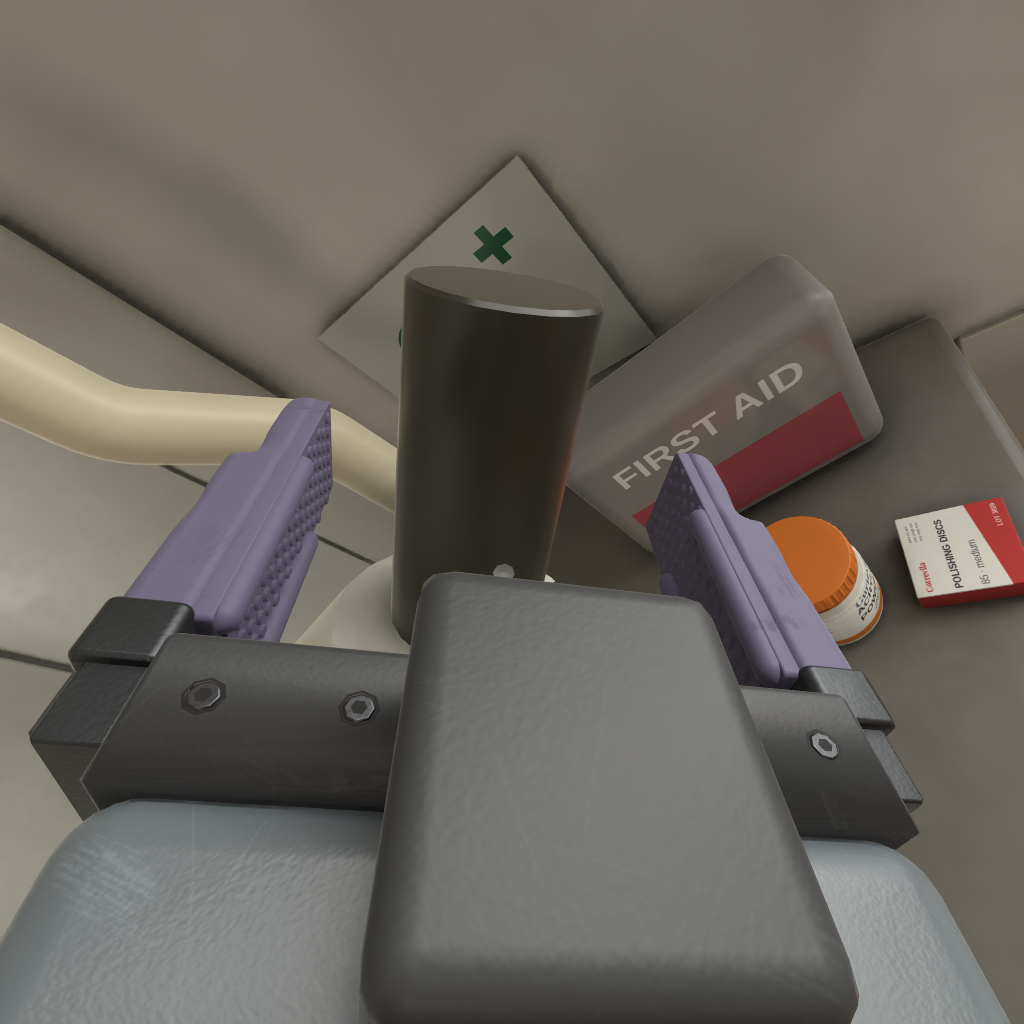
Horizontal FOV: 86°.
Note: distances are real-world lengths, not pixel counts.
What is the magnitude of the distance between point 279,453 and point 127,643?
54 millimetres

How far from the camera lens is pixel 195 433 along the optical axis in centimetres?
25.8

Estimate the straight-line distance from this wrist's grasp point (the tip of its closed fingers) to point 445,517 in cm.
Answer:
4.5

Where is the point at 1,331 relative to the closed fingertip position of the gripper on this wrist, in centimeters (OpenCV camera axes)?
(-20.1, -6.0, 6.1)

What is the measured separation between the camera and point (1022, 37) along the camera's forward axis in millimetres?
377

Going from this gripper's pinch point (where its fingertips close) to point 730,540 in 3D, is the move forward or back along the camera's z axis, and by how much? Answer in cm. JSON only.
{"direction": "back", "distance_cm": 3.3}

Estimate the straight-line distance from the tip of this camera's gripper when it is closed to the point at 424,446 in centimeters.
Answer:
4.0

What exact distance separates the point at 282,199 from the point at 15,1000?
562mm

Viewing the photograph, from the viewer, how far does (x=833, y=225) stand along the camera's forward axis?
487 millimetres

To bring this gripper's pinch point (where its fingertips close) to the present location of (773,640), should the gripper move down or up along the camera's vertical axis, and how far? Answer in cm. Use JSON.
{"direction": "down", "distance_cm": 3.6}

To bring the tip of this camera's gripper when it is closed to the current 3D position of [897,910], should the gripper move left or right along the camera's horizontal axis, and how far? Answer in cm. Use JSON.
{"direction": "right", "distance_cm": 4.4}

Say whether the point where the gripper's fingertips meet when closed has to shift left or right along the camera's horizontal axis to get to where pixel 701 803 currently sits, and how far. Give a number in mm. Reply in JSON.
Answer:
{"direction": "right", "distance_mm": 17}

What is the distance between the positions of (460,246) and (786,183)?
0.282 meters

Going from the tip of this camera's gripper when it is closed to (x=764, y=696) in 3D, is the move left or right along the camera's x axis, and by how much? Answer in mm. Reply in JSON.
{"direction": "right", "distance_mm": 39}

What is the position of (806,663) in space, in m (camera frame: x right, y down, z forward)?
(0.052, 0.027, 0.097)

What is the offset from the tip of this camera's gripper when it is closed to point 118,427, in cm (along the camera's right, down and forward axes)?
(-17.0, -2.5, 8.3)

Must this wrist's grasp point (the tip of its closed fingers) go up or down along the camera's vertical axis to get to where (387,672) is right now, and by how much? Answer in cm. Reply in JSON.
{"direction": "down", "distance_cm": 3.3}

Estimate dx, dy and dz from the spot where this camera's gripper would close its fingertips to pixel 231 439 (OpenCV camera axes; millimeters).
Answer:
(-134, -23, 110)

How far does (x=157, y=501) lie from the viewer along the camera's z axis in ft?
1.681

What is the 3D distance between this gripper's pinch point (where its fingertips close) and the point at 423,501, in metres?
0.049
